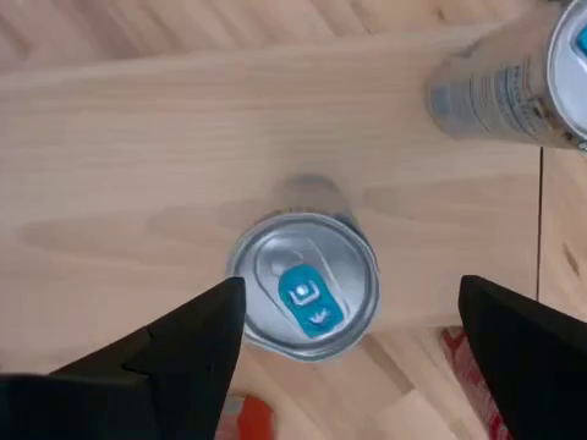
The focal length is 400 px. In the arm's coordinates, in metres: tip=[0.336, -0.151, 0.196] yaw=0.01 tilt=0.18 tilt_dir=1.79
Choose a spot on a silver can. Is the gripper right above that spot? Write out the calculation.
Silver can: pixel (302, 258)
Where the gripper would land: (353, 265)
Offset right in the picture ~ -0.017 m
Offset up in the picture ~ 0.002 m
Picture right, in the arm's axes = (cos(yaw), sin(yaw)) = (cos(0.01), sin(0.01)) = (1.000, 0.010)
Picture up, in the arm's axes = (-sin(yaw), cos(yaw)) = (-0.010, 1.000)
Move = offset right * picture right + offset up * picture up = -0.017 * (1.000, 0.010) + 0.002 * (-0.010, 1.000) = (-0.017, 0.002) m
New position = tip + move = (0.336, -0.151) + (-0.017, 0.002) = (0.319, -0.149) m
Length of the move = sqrt((-0.017)**2 + 0.002**2) = 0.017 m
Lined up (within 0.02 m)? 0.017 < 0.02, so yes
